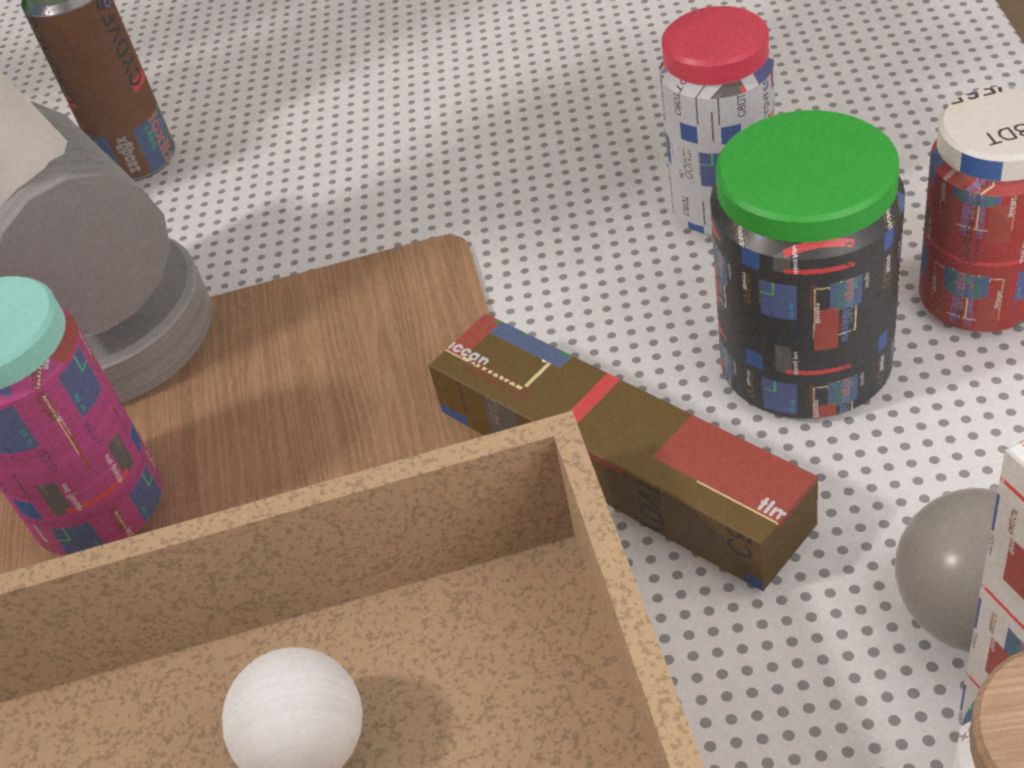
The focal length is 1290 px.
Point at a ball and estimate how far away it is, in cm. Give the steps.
Position in the image: (292, 712)
Edge pixels: (224, 707), (361, 707)
Size in the image = 361 - 224 = 137 px
Actual size: about 5.4 cm
Distance from the camera = focal length * actual size / size in the image = 1290 * 5.4 / 137 = 50.8 cm
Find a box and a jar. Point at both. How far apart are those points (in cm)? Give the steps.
Box: pixel (638, 449), depth: about 59.1 cm
Jar: pixel (807, 261), depth: about 55.8 cm
Difference in the image plane: about 10.8 cm
Depth difference = 59.1 - 55.8 = 3.3 cm
Straight-line distance = sqrt(difference in the image plane^2 + depth difference^2) = sqrt(10.8^2 + 3.3^2) = 11.3 cm
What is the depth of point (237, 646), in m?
0.594
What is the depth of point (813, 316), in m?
0.581
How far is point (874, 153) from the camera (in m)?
0.568
